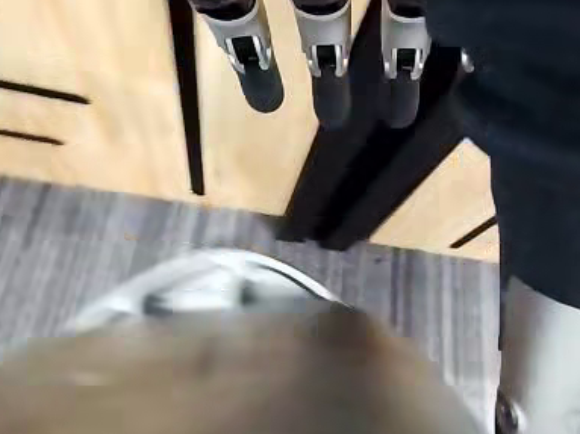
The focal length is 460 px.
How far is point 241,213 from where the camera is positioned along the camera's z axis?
2.425 feet

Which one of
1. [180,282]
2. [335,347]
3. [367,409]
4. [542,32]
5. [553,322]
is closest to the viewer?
[542,32]

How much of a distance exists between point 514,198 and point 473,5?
1.27 inches

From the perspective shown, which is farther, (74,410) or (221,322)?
(221,322)

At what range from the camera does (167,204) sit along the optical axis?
0.73 metres

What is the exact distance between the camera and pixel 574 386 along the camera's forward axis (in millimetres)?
85

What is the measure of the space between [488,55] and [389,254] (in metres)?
0.71

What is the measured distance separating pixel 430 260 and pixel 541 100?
2.406 feet

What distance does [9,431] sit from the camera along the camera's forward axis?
0.401 feet

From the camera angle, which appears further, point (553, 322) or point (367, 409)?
point (367, 409)

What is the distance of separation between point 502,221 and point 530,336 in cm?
2.7

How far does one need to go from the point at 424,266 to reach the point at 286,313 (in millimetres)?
621

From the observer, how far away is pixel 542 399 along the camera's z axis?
0.303 ft

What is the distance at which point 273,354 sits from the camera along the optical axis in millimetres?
147

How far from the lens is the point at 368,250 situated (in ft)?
2.46

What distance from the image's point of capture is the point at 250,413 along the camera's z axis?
0.388 ft

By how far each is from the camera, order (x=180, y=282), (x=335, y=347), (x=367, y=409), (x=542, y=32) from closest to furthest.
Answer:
(x=542, y=32)
(x=367, y=409)
(x=335, y=347)
(x=180, y=282)

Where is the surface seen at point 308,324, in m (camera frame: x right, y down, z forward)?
(0.007, 0.039, 0.166)

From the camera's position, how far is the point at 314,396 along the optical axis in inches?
4.78

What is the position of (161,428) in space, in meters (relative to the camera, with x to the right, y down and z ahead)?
(-0.030, 0.051, 0.117)

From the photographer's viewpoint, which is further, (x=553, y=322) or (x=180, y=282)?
(x=180, y=282)

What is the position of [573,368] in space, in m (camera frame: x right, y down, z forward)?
(0.057, 0.031, 0.083)

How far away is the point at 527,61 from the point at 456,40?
0.48 inches
